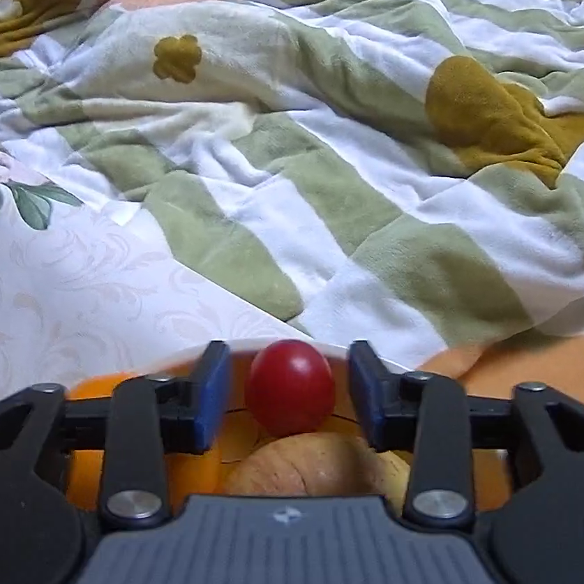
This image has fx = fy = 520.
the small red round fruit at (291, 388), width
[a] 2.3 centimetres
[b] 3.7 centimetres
[a] 2.3 centimetres
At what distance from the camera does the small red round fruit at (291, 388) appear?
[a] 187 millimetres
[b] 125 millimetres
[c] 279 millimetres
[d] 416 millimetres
[b] 125 millimetres
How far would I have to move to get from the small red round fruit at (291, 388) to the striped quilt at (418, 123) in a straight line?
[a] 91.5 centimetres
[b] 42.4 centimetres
[b] 42.4 centimetres
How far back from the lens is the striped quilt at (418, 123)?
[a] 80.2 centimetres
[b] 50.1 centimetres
[b] 50.1 centimetres
